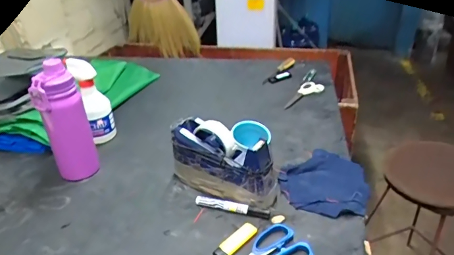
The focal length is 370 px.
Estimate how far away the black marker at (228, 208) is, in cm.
64.3
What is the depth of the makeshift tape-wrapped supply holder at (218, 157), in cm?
67.8
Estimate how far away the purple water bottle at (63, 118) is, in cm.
70.6
